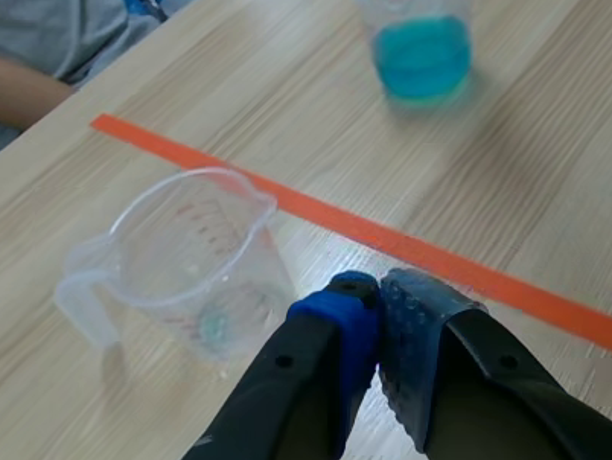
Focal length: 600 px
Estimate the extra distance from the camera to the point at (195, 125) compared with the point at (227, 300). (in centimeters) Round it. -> 22 cm
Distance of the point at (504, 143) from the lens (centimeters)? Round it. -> 43 cm
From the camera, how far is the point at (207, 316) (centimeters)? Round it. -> 31 cm
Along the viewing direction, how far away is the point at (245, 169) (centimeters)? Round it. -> 48 cm
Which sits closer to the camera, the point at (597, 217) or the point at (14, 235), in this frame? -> the point at (597, 217)
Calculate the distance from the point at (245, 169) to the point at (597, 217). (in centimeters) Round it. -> 26 cm
